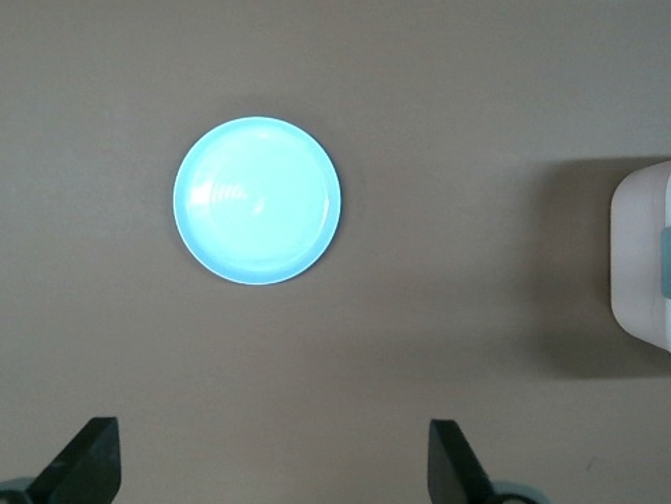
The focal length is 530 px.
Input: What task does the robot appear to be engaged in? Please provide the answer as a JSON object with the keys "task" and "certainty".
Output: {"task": "possibly approaching a round dish in order to pick it up or place something on it", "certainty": "low"}
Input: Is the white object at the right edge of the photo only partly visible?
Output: Yes, it is cut off.
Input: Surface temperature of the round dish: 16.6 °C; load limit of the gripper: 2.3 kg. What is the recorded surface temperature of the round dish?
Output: The recorded surface temperature of the round dish is 16.6 °C.
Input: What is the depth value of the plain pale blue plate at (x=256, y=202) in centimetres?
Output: Around 59.2 centimetres.
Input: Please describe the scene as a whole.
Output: A round, shiny, pale blue plate lies on a plain greyish-brown surface. A white object with rounded corners and a blue part is partly visible at the right edge, casting a shadow to its left. Two dark gripper fingers extend into view at the bottom.
